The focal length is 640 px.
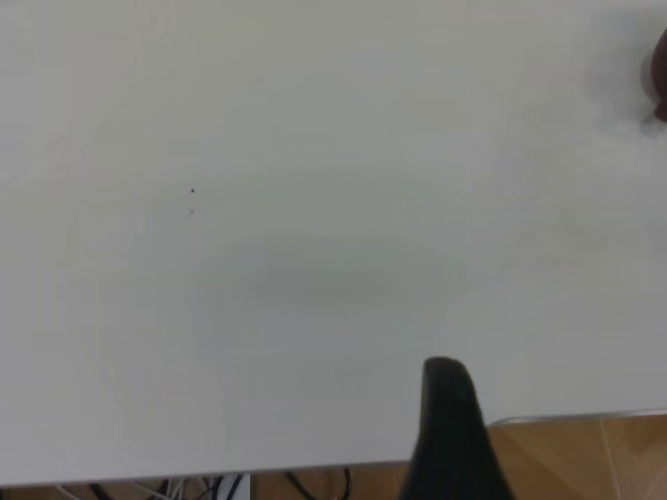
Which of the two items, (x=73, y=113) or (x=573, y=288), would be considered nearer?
(x=573, y=288)

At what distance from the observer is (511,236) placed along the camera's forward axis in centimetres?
53.1

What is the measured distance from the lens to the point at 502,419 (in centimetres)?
46.9

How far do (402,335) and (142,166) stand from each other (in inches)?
10.92

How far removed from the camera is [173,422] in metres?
0.478

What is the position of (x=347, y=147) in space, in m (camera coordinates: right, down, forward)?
(0.006, -0.099, 0.574)

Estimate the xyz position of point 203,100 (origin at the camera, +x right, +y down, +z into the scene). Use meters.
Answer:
(-0.128, -0.148, 0.601)

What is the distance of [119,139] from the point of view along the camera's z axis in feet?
1.923

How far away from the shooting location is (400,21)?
24.87 inches

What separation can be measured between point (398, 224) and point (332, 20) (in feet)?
0.773

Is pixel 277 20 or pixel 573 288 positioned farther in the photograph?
pixel 277 20

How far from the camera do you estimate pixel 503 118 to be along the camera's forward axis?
58.0 cm

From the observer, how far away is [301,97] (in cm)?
59.8

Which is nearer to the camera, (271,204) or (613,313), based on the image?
(613,313)

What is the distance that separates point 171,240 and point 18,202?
0.143 metres

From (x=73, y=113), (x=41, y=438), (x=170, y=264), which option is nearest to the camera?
(x=41, y=438)

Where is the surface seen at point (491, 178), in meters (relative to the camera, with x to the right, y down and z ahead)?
(0.131, -0.069, 0.554)

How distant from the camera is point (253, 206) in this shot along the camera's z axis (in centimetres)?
55.2

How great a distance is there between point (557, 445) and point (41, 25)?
3.970 feet

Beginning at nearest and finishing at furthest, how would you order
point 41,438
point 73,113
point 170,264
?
point 41,438 < point 170,264 < point 73,113

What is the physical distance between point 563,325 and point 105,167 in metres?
0.412

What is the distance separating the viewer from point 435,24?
0.629 meters

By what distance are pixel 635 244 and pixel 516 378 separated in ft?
0.506
